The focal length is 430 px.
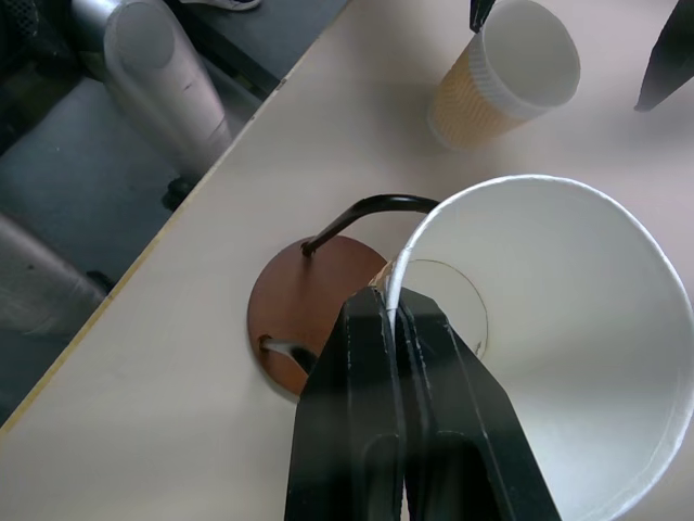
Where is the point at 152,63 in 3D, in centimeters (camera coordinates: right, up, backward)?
(-17.0, 17.7, -38.2)

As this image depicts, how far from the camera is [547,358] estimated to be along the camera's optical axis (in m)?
0.14

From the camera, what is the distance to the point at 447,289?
0.522 ft

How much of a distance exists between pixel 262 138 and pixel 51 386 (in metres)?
0.19

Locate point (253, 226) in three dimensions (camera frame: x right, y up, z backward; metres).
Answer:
(-0.055, 0.021, -0.270)

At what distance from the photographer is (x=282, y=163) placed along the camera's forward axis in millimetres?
282

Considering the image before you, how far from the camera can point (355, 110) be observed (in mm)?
304

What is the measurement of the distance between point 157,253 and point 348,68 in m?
0.18

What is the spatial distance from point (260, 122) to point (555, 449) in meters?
0.25

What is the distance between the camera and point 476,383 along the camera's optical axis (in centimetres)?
6.5

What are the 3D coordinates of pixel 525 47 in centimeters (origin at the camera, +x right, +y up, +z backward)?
(11.1, 12.8, -25.5)

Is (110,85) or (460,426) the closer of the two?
(460,426)

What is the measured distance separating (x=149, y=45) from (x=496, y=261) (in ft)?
1.22

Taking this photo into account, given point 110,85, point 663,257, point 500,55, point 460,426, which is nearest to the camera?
point 460,426

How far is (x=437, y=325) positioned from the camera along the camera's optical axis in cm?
7.4

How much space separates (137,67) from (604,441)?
423mm

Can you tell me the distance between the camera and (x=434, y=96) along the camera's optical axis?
0.31 meters

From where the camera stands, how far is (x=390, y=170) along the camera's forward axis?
303mm

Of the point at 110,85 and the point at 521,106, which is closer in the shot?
the point at 521,106

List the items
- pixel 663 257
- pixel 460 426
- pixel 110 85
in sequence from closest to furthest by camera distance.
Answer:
pixel 460 426, pixel 663 257, pixel 110 85

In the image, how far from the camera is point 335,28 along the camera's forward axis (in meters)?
0.31

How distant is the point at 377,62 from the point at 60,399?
0.30 metres

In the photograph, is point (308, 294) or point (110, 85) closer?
point (308, 294)
